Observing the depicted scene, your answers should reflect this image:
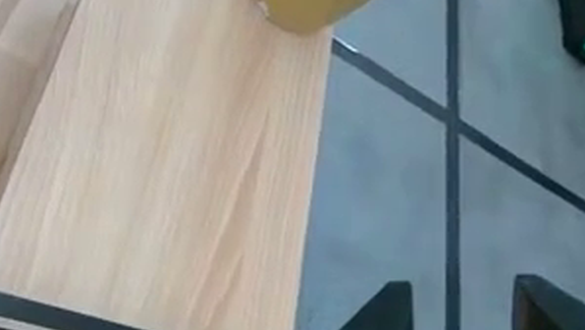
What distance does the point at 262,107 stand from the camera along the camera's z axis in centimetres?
50.0

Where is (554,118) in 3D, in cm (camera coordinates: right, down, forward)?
(124.4, -22.2, 289.2)

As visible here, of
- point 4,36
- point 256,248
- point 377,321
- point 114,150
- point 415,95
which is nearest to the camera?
point 377,321

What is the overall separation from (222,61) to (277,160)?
8.3 cm

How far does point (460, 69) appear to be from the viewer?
254.9 cm

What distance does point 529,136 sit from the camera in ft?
8.84

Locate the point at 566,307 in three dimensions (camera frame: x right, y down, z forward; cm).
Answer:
(3.8, 2.0, 8.4)

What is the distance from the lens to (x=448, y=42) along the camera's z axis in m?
2.57

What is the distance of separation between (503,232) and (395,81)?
70.8cm

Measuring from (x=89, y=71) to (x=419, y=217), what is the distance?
175.2cm

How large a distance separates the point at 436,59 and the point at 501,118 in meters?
0.41

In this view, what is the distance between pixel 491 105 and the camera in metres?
2.60

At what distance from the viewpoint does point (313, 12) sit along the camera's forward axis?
1.719 ft

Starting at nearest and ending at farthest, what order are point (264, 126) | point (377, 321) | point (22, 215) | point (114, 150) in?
point (377, 321), point (22, 215), point (114, 150), point (264, 126)

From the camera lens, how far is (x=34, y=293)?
35.8 centimetres

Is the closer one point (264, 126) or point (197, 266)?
point (197, 266)

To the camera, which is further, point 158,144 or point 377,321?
point 158,144

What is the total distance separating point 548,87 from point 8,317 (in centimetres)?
302.7

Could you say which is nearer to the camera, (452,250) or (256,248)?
(256,248)

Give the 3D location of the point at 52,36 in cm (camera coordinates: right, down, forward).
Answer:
(-20.2, -10.9, 58.9)

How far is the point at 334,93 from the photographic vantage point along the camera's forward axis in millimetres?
2042

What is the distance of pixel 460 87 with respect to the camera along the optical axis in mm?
2503

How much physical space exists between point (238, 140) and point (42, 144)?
0.13 meters
